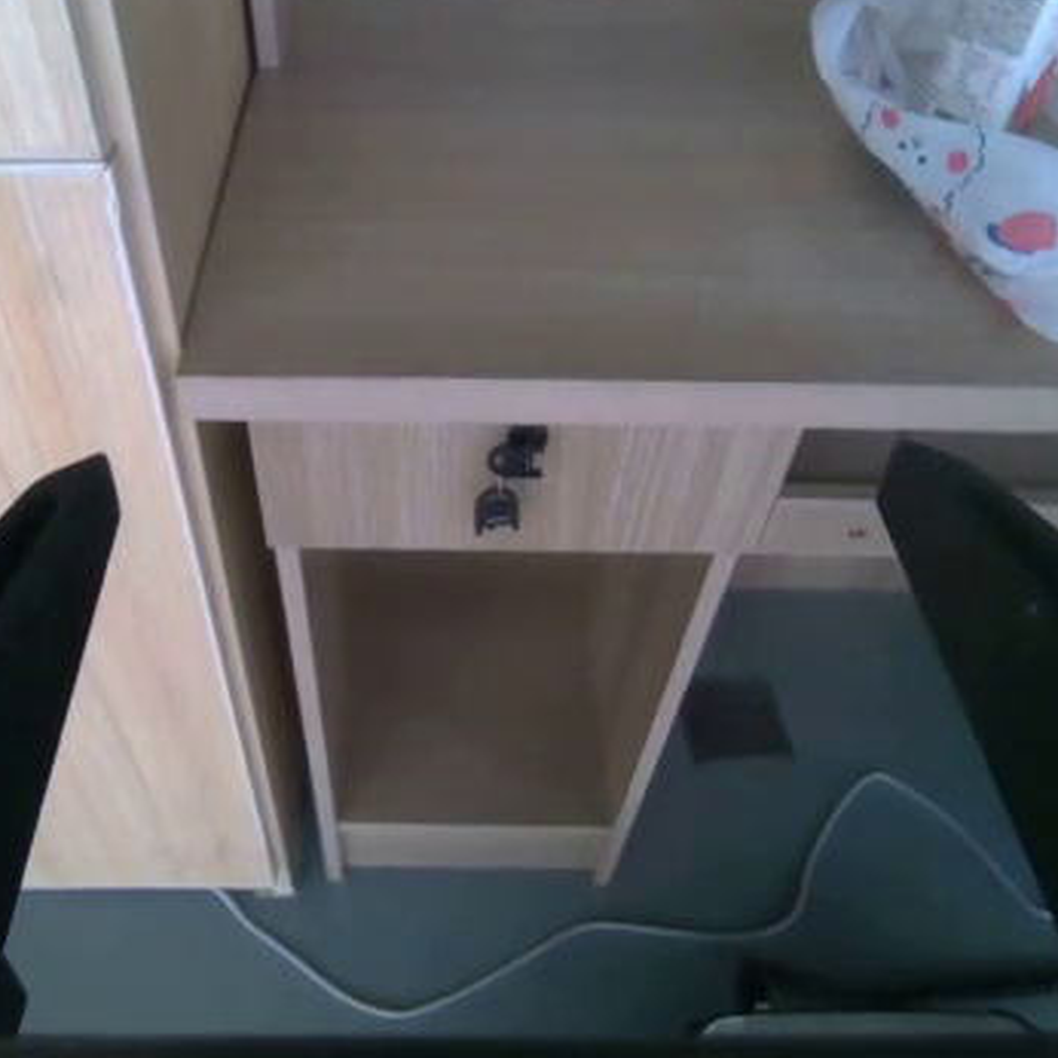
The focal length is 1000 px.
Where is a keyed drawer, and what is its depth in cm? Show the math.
Location: (371, 487)
Edges: (260, 485), (774, 491)
Size in pixels = √((774 − 260)² + (491 − 485)²) = 514 px
Physical size ≈ 28.8 cm
Distance = focal length × physical size ÷ size in pixels = 1000 × 28.8 ÷ 514 = 56.0 cm
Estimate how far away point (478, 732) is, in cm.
100.1
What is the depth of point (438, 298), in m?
0.526
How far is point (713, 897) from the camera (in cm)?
100.7
